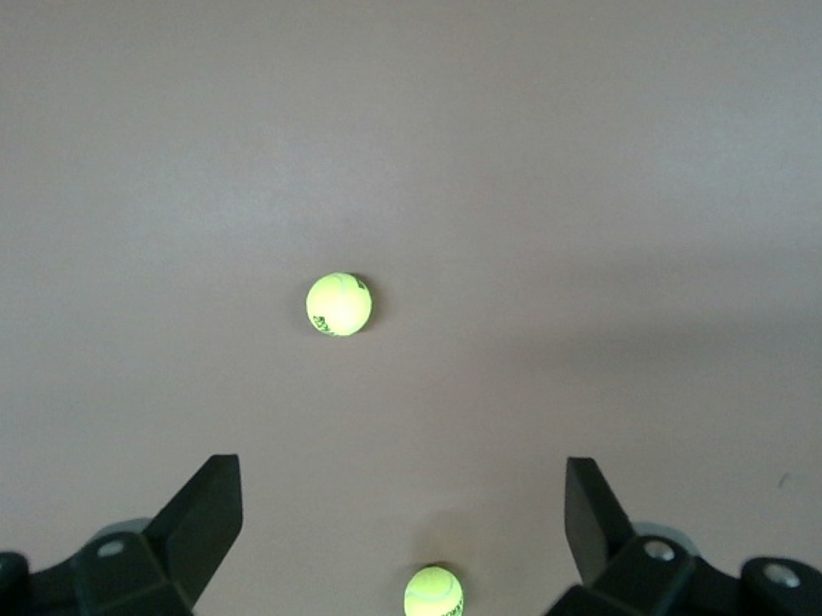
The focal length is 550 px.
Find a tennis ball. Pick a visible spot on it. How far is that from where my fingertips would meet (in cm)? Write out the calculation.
Where the fingertips would meet: at (402, 488), depth ≈ 16.4 cm
Tennis ball: at (339, 303), depth ≈ 57.3 cm
Forward = object depth - fingertip depth = 57.3 - 16.4 = 40.9 cm
Right of the fingertips ≈ -9.1 cm
Down from the fingertips ≈ -3.8 cm
Total distance = √(forward² + right² + down²) = √(40.9² + (-9.1)² + (-3.8)²) = 42.1 cm
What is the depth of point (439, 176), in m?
0.613
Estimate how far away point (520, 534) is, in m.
0.656
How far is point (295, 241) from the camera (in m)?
0.627
